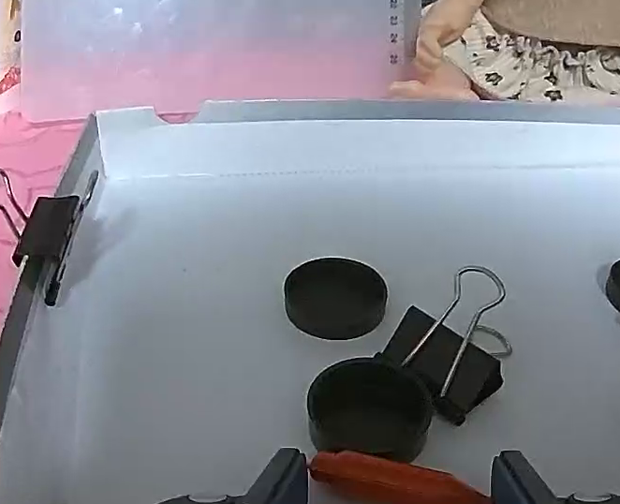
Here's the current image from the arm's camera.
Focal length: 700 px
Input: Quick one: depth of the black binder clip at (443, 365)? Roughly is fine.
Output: 192 mm.
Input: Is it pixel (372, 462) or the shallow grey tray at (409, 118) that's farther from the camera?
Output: The shallow grey tray at (409, 118).
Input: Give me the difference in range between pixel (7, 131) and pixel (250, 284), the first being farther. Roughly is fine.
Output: 115 mm.
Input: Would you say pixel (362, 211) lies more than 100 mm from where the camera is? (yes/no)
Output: Yes.
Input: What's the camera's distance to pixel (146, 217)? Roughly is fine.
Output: 268 mm.
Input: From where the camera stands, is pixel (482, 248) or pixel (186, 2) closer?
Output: Pixel (482, 248).
